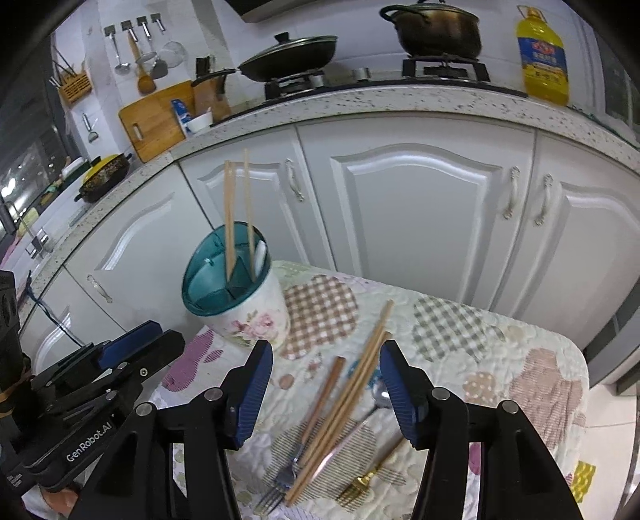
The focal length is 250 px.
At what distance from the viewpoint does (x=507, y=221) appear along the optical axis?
0.363 metres

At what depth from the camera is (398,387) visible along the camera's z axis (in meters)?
0.088

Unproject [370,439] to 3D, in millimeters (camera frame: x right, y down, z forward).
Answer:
(50, 162, 217)

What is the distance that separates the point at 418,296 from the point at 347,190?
0.915 ft

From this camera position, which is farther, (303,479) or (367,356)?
(367,356)

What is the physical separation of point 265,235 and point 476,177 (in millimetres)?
577

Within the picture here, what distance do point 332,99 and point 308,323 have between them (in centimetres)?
36.0

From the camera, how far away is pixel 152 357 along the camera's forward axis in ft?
0.380

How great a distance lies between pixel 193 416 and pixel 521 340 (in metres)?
0.341

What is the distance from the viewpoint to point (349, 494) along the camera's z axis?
0.178 metres

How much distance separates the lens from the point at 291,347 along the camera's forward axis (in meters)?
0.319

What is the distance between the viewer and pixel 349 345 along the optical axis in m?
0.303

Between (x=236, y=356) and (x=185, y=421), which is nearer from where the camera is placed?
(x=185, y=421)

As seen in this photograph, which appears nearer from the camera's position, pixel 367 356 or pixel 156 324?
pixel 156 324

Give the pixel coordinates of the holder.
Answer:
[236, 296]

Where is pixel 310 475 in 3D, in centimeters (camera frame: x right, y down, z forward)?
(-1.2, 19.6, 19.7)

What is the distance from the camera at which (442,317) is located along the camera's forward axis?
0.291 meters

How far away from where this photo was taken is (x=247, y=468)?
213 mm
